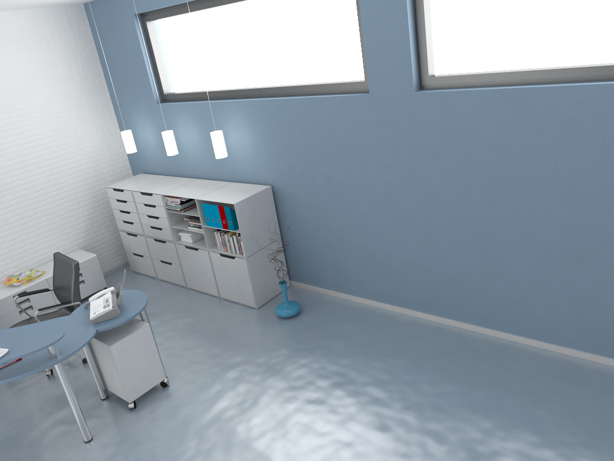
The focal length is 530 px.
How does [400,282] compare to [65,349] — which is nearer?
[65,349]

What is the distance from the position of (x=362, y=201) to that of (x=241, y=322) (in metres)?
1.70

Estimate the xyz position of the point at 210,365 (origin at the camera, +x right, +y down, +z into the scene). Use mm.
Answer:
(-844, 1173, 4632)

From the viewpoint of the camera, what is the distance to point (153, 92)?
604 centimetres

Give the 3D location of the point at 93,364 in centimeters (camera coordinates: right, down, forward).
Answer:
(-172, 108, 429)

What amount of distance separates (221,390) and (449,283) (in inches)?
81.6

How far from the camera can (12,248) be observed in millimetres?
5946

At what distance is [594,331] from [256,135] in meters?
3.37

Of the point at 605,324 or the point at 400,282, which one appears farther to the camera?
the point at 400,282

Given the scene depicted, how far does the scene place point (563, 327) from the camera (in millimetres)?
3976

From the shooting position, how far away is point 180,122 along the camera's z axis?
5935 millimetres

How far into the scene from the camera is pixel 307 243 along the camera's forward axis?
17.7 ft

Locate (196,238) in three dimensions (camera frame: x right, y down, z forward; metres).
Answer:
(-1.21, 0.09, 5.82)

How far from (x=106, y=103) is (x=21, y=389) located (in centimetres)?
352

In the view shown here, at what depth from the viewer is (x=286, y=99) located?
4.82 metres

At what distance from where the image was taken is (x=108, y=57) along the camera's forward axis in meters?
6.31

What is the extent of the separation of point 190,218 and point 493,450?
362cm

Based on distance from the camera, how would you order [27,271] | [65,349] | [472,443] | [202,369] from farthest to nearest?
[27,271] → [202,369] → [65,349] → [472,443]

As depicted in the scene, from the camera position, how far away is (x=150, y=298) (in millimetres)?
6044

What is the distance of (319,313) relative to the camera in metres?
5.14

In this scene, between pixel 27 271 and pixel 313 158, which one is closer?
pixel 313 158

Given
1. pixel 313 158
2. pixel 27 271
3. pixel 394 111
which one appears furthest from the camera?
pixel 27 271

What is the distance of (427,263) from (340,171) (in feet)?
3.66
